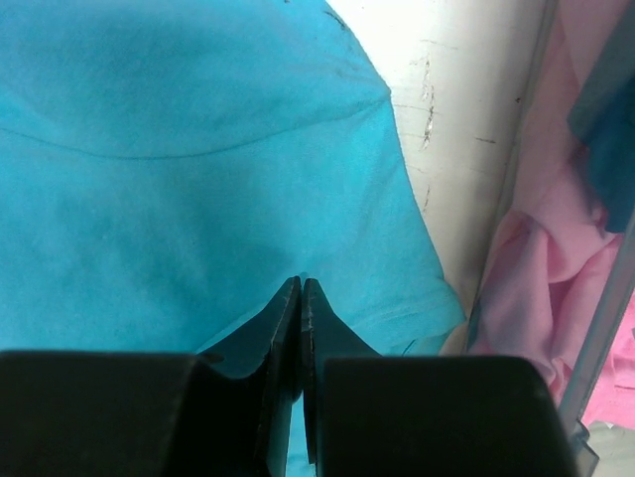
estimated depth of the surface at [44, 37]: 124 mm
depth at the surface at [23, 56]: 124 mm
the surface at [453, 294] camera depth: 202 mm
range to the surface at [571, 243]: 155 mm
distant one of the surface at [180, 110], the surface at [614, 274]: the surface at [180, 110]
